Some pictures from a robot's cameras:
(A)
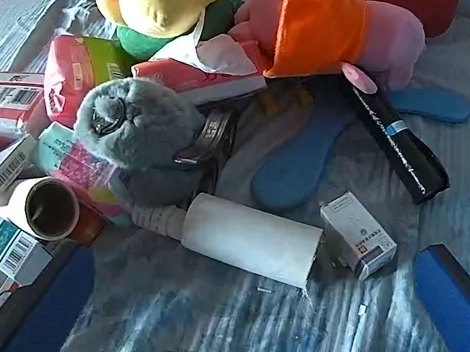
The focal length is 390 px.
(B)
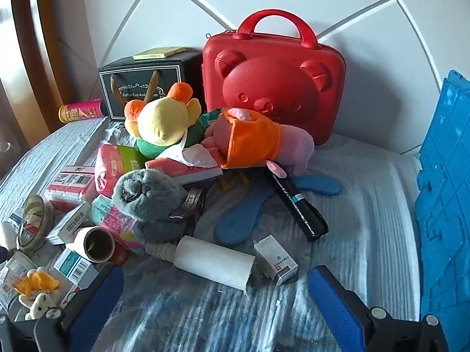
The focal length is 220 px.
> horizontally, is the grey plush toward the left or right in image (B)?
Left.
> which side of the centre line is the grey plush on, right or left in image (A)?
Left.
